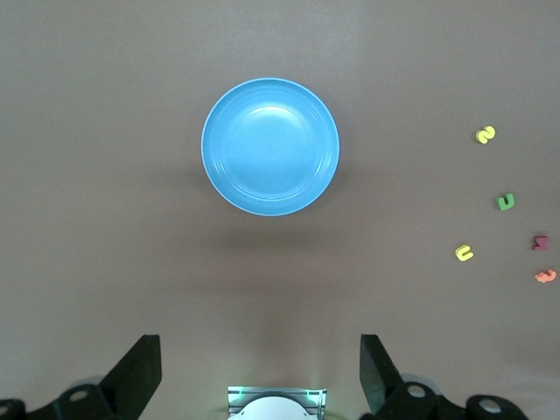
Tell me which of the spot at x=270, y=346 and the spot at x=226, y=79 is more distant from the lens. the spot at x=270, y=346
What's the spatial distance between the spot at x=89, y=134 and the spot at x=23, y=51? 13 centimeters
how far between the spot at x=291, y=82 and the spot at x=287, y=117 5 centimeters
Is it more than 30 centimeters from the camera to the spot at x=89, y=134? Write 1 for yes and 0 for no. 1
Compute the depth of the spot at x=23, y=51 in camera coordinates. 46 centimeters
